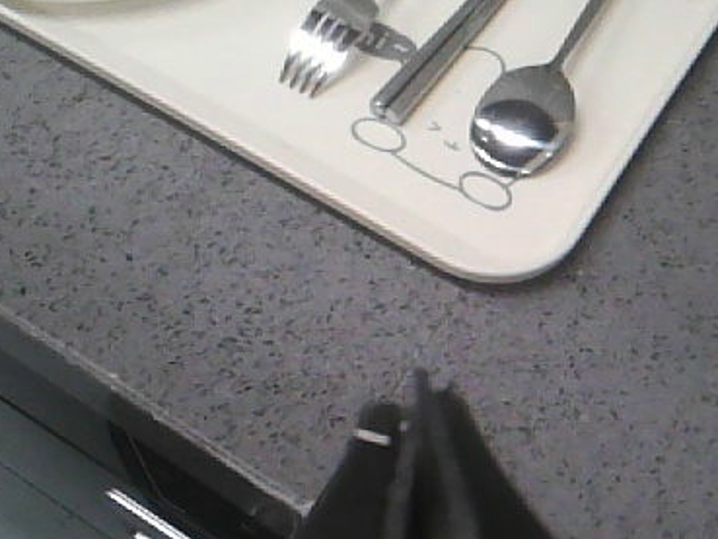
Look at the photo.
How far back from the lens is the surface at (664, 84)?
~0.372 m

Please report the distance between the lens and the surface at (689, 179).
~0.352 m

What's the z-distance of the surface at (53, 34) from the camera?
~0.380 m

